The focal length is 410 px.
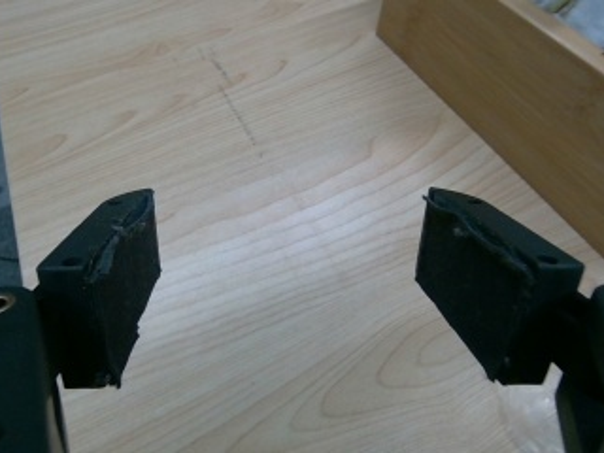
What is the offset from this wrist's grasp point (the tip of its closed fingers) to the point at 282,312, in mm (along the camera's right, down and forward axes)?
(-9, 41, 96)

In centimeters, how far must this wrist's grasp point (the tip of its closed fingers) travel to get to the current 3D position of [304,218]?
12.5

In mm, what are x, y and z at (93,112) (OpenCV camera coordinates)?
(-147, -81, 276)

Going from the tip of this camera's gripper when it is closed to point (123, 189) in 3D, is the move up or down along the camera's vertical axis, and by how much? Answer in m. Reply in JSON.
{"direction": "up", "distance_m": 0.025}

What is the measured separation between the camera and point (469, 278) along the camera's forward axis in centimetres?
8.9

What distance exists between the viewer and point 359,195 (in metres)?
0.247

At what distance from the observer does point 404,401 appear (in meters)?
0.190

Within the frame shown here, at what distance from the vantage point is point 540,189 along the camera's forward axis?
246 millimetres

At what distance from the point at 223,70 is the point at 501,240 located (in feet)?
0.878

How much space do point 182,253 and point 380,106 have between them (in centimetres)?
16.6

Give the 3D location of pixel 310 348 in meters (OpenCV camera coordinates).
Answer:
(0.004, 0.059, 0.199)

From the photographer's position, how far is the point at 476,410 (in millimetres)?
189

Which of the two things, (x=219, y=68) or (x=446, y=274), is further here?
(x=219, y=68)

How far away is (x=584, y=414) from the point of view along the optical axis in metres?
0.068

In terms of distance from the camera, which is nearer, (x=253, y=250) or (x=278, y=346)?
(x=278, y=346)

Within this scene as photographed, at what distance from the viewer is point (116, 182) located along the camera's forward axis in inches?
9.67

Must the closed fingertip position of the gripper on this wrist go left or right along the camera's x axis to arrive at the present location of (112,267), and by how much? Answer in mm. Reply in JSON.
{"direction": "left", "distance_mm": 34}

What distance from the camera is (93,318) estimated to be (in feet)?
0.226

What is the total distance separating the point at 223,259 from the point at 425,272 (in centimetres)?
13.8

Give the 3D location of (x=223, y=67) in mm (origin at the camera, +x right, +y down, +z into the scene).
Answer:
(-59, -120, 303)

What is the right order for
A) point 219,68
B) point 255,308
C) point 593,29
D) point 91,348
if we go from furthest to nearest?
point 219,68, point 593,29, point 255,308, point 91,348

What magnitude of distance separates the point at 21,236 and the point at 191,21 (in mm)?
219

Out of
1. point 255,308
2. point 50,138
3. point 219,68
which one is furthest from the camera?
point 219,68

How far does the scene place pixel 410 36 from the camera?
11.52 inches

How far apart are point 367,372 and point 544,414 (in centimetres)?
7.7

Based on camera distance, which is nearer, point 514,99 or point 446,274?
point 446,274

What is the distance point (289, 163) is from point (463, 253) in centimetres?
17.9
